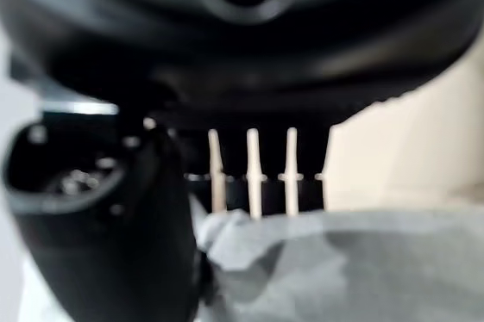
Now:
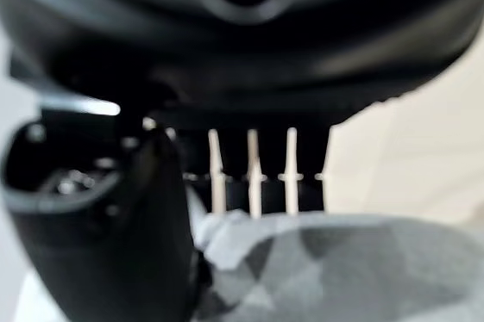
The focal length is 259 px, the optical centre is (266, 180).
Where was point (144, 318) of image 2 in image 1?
on the gripper
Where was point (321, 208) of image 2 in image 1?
on the gripper
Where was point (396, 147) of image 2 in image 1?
hidden
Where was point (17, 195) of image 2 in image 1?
on the gripper
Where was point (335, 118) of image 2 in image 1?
on the gripper
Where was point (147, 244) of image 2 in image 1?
on the gripper
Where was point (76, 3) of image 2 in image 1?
on the gripper
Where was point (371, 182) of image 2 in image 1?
hidden
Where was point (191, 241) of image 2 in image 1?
on the gripper
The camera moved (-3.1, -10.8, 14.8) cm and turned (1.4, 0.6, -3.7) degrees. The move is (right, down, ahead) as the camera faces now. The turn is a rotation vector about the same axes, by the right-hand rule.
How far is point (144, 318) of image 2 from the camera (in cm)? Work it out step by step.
Match in image 1: it moves with the camera, so can't triangulate
Depth ≈ 7.8 cm
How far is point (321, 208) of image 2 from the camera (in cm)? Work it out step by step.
Match in image 1: it moves with the camera, so can't triangulate
Depth ≈ 12.9 cm
